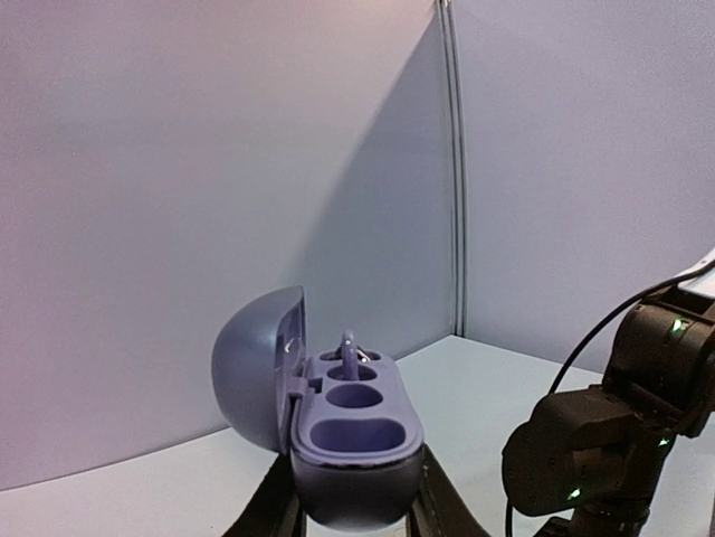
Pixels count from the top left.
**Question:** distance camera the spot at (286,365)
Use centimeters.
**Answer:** Somewhere near 8.8cm.

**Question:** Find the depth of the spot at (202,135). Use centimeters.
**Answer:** It's about 53.3cm away.

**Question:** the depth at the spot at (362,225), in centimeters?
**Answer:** The spot at (362,225) sits about 76.8cm away.

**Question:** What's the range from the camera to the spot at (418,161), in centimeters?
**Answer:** About 86.2cm.

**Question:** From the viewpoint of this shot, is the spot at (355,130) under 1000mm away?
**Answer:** yes

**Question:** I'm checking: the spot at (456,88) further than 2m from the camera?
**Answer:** no

